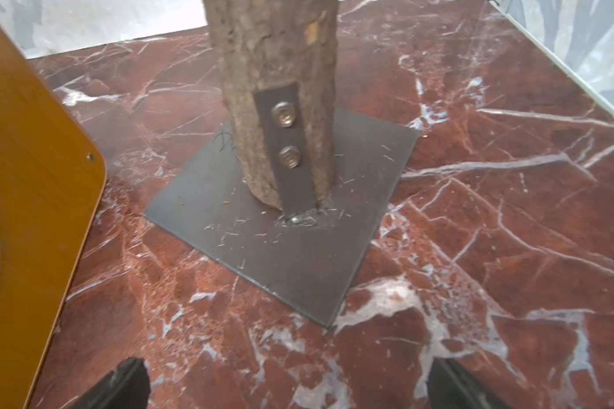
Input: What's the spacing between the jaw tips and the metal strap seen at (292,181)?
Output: I estimate 0.092 meters.
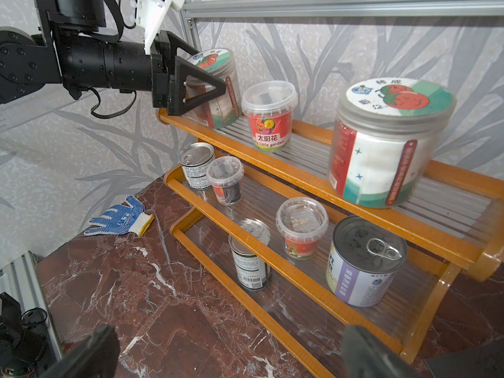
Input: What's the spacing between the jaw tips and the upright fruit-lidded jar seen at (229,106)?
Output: I estimate 0.330 meters.
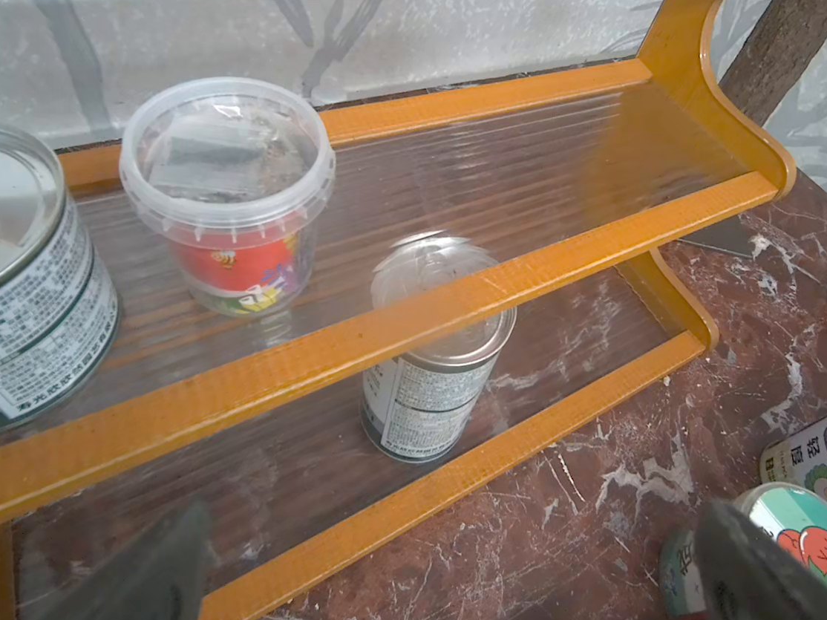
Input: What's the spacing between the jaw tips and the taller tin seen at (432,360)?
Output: I estimate 0.135 meters.
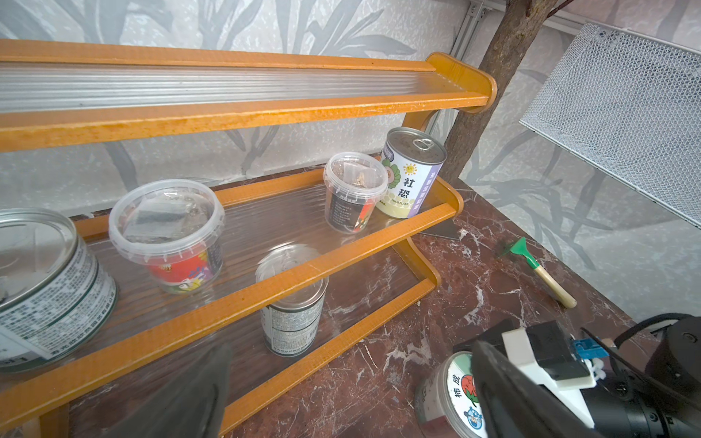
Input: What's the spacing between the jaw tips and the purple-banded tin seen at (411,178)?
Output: I estimate 0.223 meters.
